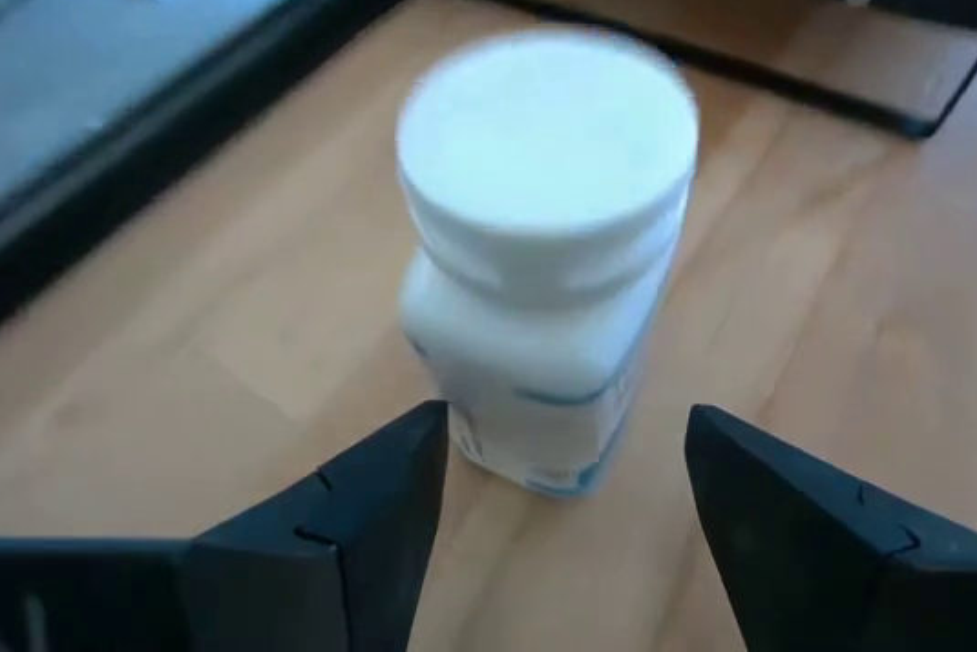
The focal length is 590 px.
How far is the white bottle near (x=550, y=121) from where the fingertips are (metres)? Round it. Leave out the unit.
0.05
